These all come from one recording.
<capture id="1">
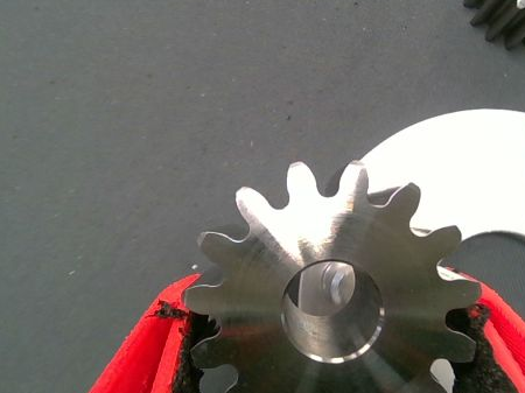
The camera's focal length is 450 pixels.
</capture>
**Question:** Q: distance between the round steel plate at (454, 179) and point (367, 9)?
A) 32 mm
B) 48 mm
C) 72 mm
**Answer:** C) 72 mm

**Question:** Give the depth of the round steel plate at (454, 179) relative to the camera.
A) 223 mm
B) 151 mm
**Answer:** B) 151 mm

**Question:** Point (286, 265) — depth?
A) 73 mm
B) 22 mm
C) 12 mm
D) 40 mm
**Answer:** A) 73 mm

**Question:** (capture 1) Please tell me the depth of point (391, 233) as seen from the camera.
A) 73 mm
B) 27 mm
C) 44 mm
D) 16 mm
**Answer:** A) 73 mm

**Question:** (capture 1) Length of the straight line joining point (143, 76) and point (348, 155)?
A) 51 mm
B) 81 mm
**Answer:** B) 81 mm

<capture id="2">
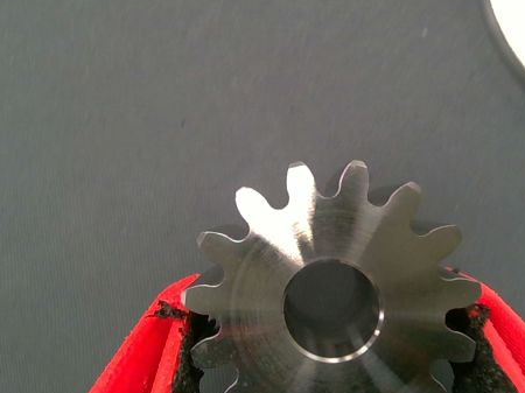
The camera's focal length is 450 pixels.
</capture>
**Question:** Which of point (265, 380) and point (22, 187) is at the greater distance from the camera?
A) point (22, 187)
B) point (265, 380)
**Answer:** A) point (22, 187)

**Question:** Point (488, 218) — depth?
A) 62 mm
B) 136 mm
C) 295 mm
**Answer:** B) 136 mm

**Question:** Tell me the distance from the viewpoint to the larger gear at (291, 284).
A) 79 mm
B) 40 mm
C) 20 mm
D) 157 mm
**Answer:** A) 79 mm

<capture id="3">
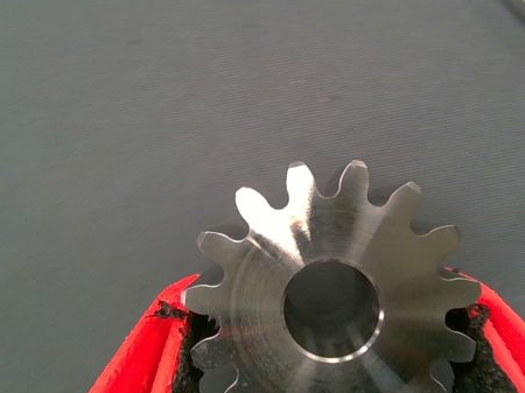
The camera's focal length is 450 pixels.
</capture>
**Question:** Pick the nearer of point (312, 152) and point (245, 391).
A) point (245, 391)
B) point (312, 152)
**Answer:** A) point (245, 391)

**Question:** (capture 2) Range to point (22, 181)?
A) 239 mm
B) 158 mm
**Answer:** B) 158 mm

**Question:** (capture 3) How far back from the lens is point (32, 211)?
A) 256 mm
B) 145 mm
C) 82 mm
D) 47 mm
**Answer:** B) 145 mm

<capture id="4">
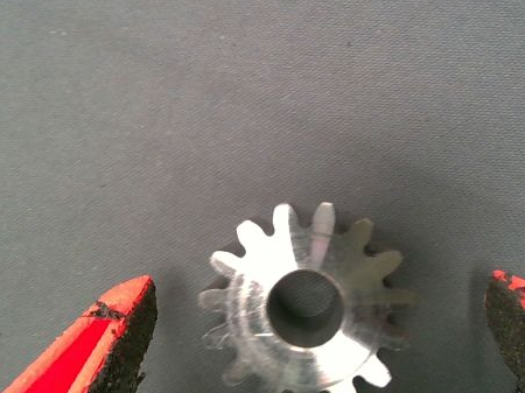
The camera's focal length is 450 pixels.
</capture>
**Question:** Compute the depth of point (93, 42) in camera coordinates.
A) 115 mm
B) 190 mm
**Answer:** A) 115 mm

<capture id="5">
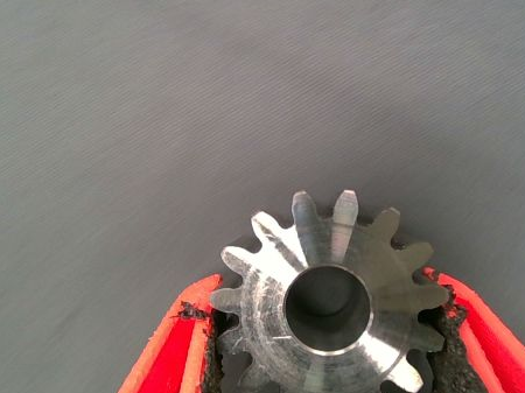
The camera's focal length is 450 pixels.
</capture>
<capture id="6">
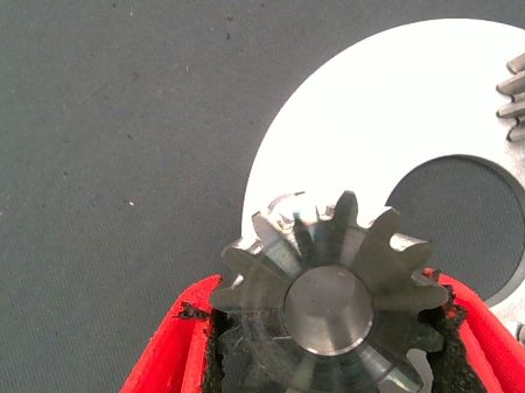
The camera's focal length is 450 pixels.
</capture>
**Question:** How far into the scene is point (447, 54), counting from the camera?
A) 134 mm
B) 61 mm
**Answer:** A) 134 mm

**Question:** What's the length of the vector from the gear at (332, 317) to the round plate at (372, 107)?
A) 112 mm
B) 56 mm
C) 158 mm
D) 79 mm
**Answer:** D) 79 mm

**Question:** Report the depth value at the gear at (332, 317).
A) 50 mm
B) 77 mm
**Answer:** B) 77 mm

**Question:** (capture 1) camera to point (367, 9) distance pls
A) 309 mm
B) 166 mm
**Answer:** B) 166 mm

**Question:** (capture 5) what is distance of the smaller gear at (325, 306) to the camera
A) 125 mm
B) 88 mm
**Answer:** B) 88 mm

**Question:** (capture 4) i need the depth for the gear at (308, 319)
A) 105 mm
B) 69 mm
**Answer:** A) 105 mm

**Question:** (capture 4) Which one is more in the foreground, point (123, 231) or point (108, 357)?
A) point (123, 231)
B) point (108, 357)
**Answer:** B) point (108, 357)

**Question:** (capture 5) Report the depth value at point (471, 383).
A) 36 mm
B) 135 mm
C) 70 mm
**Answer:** C) 70 mm

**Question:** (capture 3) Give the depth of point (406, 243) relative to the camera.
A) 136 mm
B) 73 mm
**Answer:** B) 73 mm

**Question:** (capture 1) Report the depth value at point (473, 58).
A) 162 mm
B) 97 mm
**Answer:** A) 162 mm

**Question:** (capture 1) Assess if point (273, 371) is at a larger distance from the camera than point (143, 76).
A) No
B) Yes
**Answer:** A) No

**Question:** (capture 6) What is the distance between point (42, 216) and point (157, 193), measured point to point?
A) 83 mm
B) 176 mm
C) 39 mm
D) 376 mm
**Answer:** C) 39 mm

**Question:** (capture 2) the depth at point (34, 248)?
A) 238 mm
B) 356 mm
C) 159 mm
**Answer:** C) 159 mm

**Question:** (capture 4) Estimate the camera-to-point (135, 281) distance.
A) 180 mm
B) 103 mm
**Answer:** B) 103 mm

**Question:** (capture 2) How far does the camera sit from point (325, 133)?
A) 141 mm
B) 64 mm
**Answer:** A) 141 mm

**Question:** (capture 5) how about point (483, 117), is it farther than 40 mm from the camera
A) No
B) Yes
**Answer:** B) Yes

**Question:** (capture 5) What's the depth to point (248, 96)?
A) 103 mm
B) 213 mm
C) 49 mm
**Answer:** A) 103 mm

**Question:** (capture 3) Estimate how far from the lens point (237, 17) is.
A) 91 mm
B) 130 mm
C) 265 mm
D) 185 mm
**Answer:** B) 130 mm

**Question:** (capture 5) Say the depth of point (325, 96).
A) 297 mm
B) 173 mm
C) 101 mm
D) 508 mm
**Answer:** C) 101 mm

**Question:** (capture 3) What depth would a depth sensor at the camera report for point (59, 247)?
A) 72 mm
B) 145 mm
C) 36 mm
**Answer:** B) 145 mm

